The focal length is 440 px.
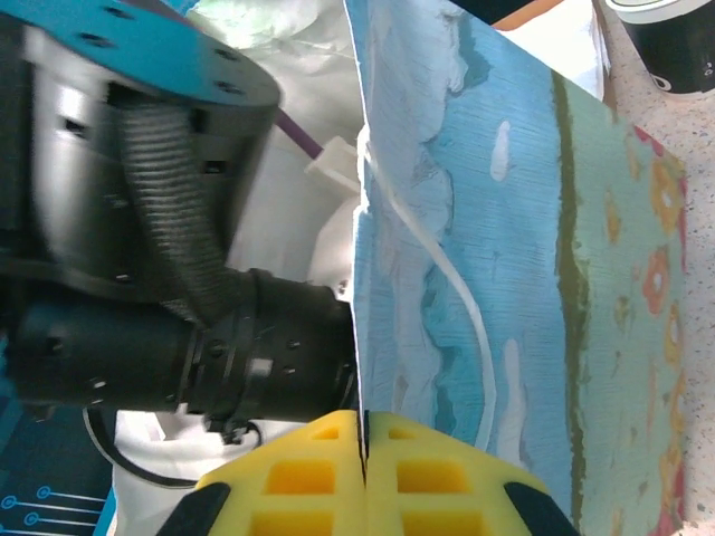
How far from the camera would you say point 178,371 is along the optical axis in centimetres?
13.7

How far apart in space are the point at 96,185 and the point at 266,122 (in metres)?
0.040

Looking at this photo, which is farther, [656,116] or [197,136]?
[656,116]

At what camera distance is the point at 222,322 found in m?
0.141

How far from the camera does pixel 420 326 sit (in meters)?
0.105

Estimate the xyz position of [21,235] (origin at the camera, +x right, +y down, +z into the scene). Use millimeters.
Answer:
(-83, -9, 106)

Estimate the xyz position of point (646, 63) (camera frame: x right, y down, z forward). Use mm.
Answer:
(236, -172, 355)

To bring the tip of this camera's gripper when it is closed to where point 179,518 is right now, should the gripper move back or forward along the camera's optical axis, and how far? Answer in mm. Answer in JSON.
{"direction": "back", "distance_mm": 37}

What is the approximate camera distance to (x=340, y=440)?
3.04 inches

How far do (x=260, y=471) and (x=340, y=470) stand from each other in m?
0.012

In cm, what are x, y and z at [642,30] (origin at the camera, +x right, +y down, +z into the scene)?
(21.1, -18.0, 32.2)

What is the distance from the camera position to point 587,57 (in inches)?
16.01

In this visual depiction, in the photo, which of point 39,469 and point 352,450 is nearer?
point 352,450

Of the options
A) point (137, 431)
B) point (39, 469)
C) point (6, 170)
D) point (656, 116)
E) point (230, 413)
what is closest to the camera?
point (6, 170)

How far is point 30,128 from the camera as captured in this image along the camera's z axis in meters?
0.091

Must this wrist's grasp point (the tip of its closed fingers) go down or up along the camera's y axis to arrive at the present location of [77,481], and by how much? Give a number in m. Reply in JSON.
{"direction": "down", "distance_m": 0.315}

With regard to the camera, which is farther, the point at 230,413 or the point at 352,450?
the point at 230,413

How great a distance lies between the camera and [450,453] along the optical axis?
72 millimetres

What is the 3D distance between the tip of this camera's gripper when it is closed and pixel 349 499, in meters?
0.034

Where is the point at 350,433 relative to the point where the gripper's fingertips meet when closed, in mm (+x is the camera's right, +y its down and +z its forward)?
(-3, -5, -13)

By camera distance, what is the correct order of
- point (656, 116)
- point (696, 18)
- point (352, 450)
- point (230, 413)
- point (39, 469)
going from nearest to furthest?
point (352, 450), point (230, 413), point (696, 18), point (656, 116), point (39, 469)

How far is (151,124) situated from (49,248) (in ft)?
0.145

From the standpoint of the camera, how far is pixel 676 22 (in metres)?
0.304

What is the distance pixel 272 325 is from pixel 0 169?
0.084 meters

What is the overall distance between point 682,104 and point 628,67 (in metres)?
0.081

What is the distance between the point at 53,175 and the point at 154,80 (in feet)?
0.106

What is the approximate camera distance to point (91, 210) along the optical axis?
97mm
